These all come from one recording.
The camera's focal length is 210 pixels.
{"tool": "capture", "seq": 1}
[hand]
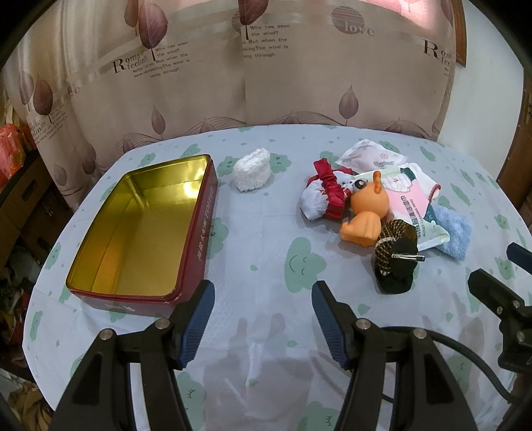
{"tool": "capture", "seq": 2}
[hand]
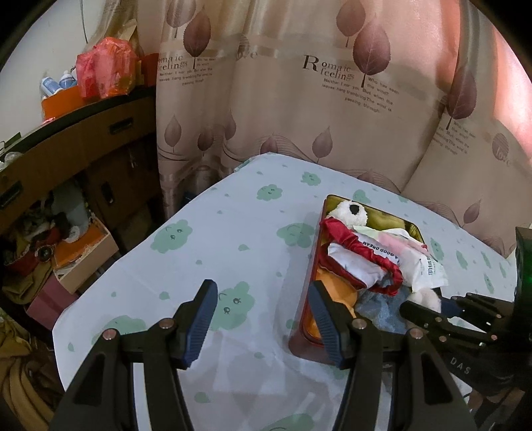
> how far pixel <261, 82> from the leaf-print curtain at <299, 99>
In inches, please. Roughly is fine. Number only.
4
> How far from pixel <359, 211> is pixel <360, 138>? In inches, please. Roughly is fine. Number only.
11
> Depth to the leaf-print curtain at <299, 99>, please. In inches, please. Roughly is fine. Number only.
17
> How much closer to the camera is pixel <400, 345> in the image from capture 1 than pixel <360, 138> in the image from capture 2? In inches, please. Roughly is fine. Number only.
15
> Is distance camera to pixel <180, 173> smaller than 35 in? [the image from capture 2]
yes
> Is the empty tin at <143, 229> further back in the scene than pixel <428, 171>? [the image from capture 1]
no
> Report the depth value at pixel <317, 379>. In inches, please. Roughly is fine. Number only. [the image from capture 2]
6
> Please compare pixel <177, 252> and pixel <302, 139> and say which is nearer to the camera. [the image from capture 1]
pixel <177, 252>
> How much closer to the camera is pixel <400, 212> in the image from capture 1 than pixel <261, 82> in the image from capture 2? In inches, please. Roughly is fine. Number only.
9
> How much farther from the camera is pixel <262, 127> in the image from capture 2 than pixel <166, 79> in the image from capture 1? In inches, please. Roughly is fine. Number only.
6
